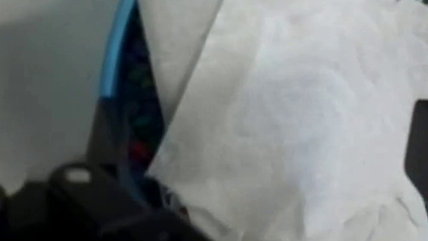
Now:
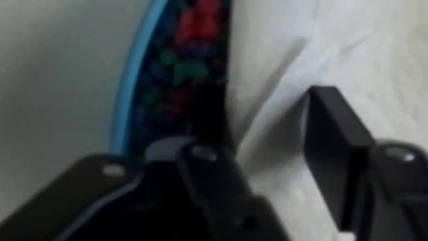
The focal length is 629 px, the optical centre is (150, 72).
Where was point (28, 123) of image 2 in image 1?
[28, 104]
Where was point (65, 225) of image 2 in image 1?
on the gripper
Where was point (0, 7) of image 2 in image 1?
out of view
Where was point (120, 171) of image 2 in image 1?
on the gripper
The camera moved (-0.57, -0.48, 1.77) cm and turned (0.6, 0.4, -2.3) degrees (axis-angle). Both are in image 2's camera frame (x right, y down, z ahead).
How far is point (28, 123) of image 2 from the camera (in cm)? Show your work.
Same point in image 1: (28, 104)
Lens distortion: small
Corrected for the turn = (28, 104) rotated by (-0.6, -0.4, 2.3) degrees = (22, 106)
Parallax in y = 106 - 123 = -17 px
Pixels from centre = 106 - 72 = 34 px
Depth = (focal length * move down - pixels from centre * move ahead) / parallax = (629 * (-0.48) - 34 * 1.77) / (-17) = (-301.92 - 60.18) / (-17) = -362.1 / (-17) = 21.3 cm
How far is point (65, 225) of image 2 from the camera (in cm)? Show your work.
Same point in image 1: it moves with the camera, so can't triangulate
Estimated depth: about 10.3 cm
